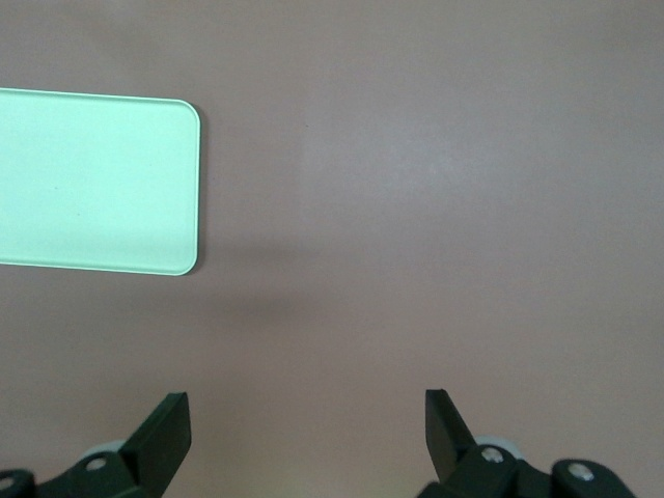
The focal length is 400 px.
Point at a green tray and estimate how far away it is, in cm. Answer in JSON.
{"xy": [100, 168], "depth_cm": 61.2}
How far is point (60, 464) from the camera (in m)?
0.69
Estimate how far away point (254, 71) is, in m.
0.59
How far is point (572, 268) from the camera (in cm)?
62.2
